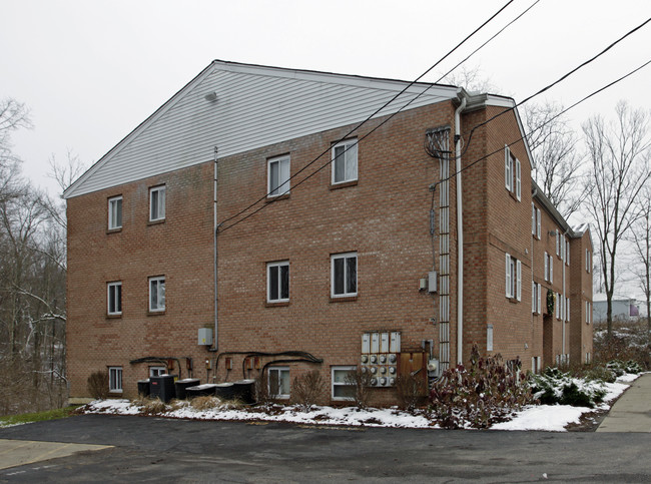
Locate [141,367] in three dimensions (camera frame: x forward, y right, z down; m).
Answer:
(19.83, -5.73, 3.90)

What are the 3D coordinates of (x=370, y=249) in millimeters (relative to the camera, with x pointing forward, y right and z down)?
(15070, 1056, 166)

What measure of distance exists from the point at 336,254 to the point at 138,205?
8238 millimetres

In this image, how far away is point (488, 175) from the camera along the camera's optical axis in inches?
579

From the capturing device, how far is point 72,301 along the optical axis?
22359 millimetres

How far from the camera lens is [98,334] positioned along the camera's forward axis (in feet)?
70.1

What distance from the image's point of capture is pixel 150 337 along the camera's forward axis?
19.7 metres

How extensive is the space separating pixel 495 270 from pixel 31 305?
3392 cm

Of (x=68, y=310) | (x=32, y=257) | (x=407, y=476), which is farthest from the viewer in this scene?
(x=32, y=257)

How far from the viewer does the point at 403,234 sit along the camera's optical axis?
1457 centimetres

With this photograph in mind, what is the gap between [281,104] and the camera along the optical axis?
17516mm

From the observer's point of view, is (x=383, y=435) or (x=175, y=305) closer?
(x=383, y=435)

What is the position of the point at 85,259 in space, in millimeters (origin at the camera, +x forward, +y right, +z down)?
(22250, -8388, 595)

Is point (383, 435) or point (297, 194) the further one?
point (297, 194)

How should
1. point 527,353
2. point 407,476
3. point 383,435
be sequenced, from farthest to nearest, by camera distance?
point 527,353 > point 383,435 > point 407,476

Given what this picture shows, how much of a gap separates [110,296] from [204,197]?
18.0 ft

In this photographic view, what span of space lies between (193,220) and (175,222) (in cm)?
83

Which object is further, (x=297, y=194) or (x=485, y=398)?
(x=297, y=194)

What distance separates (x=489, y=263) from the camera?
14500 mm

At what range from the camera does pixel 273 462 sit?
31.3 feet

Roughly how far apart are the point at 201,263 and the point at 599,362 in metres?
17.0

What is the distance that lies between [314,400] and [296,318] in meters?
2.14

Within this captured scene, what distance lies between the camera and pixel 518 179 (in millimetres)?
17984
